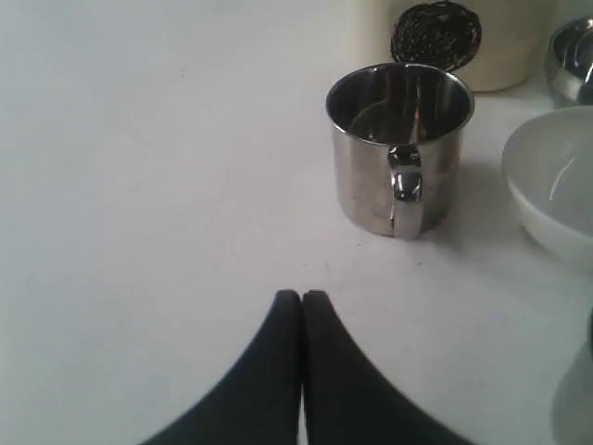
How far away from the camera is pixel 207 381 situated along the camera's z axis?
9.14 inches

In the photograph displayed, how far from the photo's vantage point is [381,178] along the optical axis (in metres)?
0.25

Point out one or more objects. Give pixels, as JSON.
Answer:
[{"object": "white bowl", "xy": [556, 185]}]

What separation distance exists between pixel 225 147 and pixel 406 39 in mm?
165

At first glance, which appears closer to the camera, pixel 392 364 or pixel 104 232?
pixel 392 364

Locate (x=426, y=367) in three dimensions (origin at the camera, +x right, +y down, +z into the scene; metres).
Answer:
(0.064, 0.080, 0.222)

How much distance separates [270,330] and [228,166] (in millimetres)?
271

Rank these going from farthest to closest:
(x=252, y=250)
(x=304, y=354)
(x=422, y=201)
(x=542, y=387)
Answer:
(x=252, y=250) → (x=422, y=201) → (x=542, y=387) → (x=304, y=354)

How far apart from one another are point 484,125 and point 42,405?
336 mm

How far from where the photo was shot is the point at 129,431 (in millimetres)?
219

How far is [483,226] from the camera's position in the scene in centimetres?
28.0

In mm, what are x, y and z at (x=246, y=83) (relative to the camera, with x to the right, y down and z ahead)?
(-46, -114, 440)

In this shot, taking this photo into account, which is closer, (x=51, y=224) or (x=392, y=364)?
(x=392, y=364)

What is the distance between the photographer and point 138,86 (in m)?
0.46

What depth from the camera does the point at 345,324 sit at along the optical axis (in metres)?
0.24

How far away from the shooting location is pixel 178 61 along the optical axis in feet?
1.61

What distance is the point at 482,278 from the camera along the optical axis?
0.25 m
